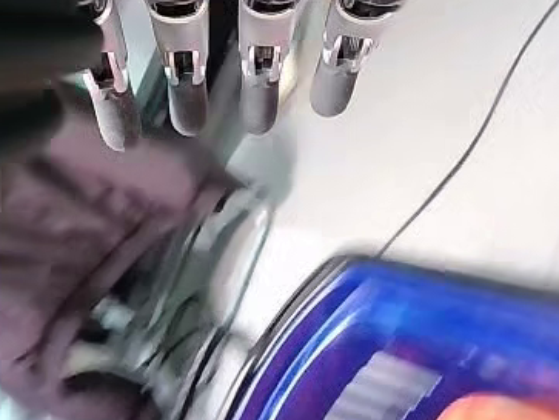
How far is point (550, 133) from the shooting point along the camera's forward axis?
744 millimetres

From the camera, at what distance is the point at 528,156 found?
0.76 m

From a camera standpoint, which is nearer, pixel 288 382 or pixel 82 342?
pixel 288 382

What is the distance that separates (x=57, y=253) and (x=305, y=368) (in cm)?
72.4

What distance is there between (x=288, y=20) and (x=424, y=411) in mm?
306

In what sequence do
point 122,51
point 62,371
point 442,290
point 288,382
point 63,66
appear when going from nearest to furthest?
point 63,66, point 122,51, point 442,290, point 288,382, point 62,371

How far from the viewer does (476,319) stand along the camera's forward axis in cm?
24.0

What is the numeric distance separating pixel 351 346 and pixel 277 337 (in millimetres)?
51

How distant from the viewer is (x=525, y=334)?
220mm

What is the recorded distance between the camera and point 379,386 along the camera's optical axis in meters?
0.35

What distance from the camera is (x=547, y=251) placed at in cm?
68.3

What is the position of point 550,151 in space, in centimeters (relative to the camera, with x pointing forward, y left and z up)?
(73.4, -37.0, 7.7)

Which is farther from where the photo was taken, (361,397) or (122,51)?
(361,397)

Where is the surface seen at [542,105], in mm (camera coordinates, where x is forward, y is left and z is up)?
(768, -373, 146)

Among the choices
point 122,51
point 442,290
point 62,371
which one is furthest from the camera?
point 62,371

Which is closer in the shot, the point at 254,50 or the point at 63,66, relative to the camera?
the point at 63,66

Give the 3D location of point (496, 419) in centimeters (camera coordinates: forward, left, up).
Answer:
(29.6, -12.8, -12.5)

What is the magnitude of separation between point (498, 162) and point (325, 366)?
57.0cm

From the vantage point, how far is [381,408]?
0.35 metres

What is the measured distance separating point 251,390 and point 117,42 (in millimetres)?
278

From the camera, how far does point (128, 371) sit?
1.00 m

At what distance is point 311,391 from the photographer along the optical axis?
342 millimetres
